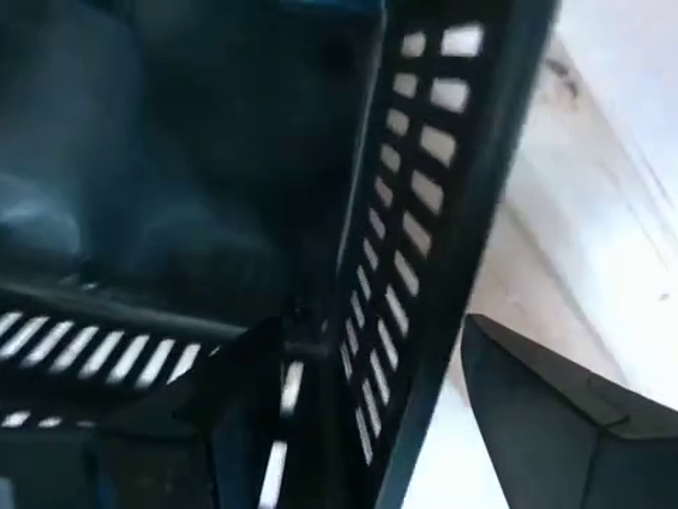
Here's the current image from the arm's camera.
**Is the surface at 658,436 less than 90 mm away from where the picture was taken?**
Yes.

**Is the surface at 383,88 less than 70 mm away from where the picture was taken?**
No.

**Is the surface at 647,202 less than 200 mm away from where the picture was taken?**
Yes.

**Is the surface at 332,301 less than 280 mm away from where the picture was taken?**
Yes.

